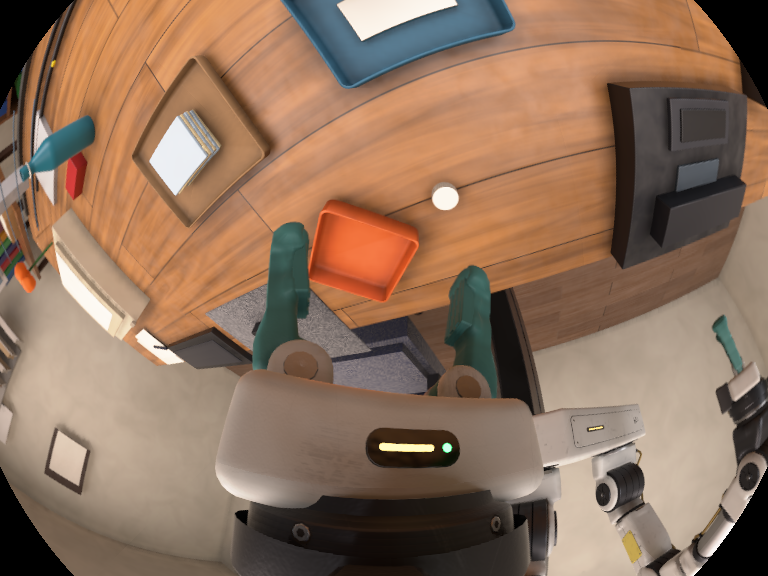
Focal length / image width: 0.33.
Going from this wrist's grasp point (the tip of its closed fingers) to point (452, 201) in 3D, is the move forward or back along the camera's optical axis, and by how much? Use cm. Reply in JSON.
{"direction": "forward", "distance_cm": 16.4}

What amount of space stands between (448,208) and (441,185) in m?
0.03

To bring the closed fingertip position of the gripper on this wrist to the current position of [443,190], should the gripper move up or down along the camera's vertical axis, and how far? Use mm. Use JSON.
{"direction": "up", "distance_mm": 100}

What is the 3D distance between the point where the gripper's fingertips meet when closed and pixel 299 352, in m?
0.07

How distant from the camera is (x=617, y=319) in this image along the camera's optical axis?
5.114 feet

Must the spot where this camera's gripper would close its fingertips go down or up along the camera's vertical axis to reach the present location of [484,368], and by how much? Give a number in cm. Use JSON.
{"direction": "down", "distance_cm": 4.1}

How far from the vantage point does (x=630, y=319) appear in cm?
154.5

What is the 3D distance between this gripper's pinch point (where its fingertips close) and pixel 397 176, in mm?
204

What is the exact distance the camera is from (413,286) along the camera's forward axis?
419 mm

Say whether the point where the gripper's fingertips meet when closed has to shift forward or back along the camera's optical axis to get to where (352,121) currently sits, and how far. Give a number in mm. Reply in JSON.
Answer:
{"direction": "forward", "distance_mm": 118}

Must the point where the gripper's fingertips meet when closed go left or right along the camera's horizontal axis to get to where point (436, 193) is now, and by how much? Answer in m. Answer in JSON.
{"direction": "right", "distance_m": 0.061}

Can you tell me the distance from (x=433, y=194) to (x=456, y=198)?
2.8 cm

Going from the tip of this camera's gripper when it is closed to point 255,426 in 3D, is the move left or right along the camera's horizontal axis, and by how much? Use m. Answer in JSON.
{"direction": "left", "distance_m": 0.023}

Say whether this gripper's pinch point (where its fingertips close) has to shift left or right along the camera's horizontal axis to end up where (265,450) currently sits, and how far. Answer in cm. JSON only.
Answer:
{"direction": "left", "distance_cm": 2.0}

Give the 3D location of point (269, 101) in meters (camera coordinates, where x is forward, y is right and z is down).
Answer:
(0.219, -0.133, -0.216)

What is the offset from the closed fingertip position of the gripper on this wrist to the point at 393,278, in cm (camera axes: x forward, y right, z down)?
(26.8, 1.4, -0.1)

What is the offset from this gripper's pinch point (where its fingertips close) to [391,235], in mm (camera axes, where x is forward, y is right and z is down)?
(224, 10, -59)

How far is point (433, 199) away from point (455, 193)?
0.090 ft

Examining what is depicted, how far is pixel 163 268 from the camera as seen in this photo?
17.52 inches

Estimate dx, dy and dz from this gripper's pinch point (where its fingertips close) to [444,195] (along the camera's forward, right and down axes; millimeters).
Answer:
(159, 71, -96)
